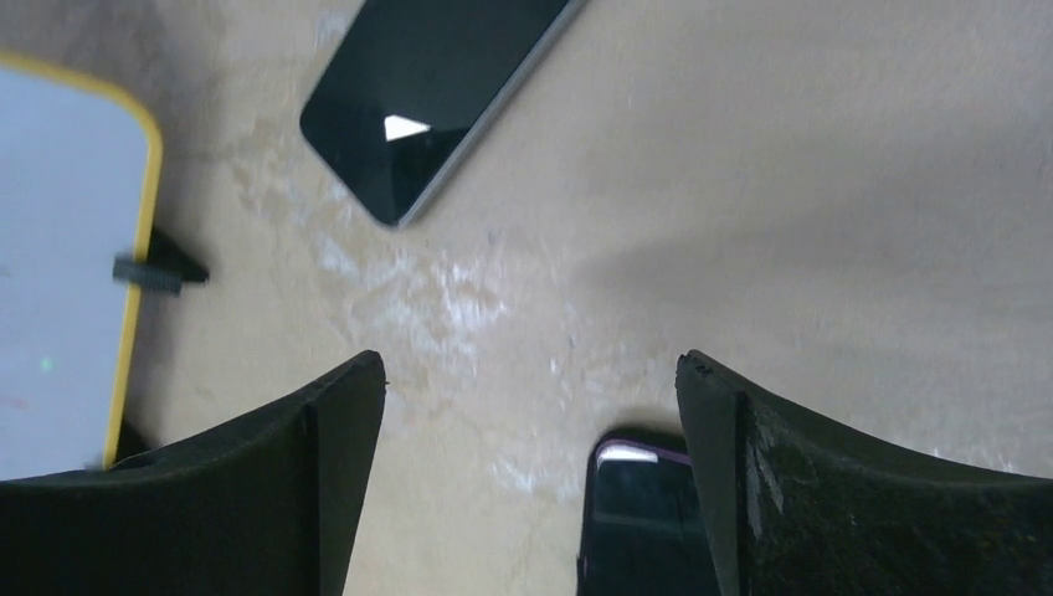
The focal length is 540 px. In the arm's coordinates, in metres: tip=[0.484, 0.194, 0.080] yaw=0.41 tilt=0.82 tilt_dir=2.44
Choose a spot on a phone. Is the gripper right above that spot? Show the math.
Phone: at (429, 67)
Spot straight below the gripper: (606, 318)
Gap right in the picture ≈ -0.066 m
Gap up in the picture ≈ 0.095 m
Picture right, in the arm's axes = (cos(yaw), sin(yaw)) = (cos(0.41), sin(0.41)) = (0.917, 0.399)
Picture up, in the arm's axes = (-sin(yaw), cos(yaw)) = (-0.399, 0.917)
Move = gap right × picture right + gap up × picture up = -0.066 × (0.917, 0.399) + 0.095 × (-0.399, 0.917) = (-0.098, 0.061) m
Target = tip + move = (0.484, 0.194) + (-0.098, 0.061) = (0.386, 0.255) m
Length of the move = √((-0.098)² + 0.061²) = 0.115 m
Lined up (within 0.02 m)? 0.115 ≥ 0.02, so no
